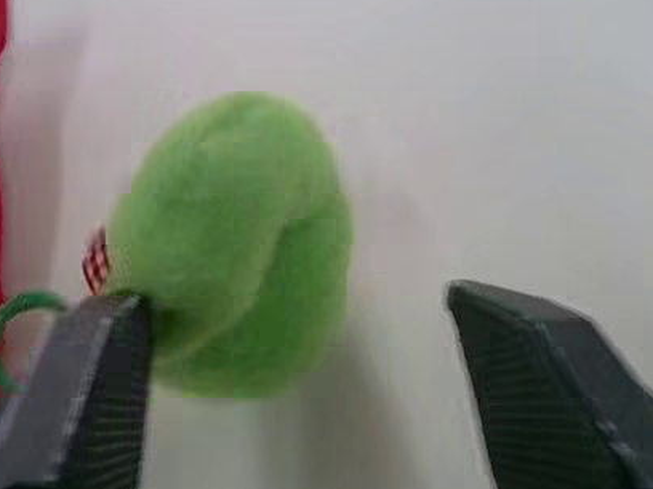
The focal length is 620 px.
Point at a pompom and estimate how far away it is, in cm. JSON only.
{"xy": [231, 246], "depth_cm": 9.8}
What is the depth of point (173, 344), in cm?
10.7
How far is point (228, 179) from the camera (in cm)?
9.6
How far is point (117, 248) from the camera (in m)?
0.105
